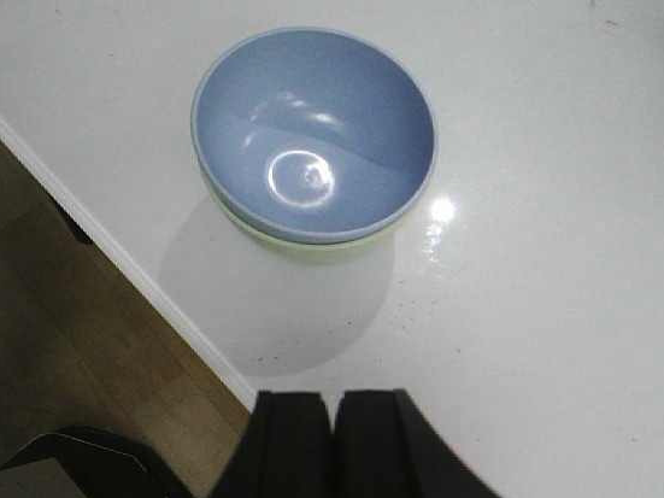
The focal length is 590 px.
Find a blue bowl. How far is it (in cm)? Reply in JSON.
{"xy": [313, 133], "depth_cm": 38.1}
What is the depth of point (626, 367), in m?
0.35
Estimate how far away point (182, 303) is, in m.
0.35
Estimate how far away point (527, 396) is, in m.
0.34
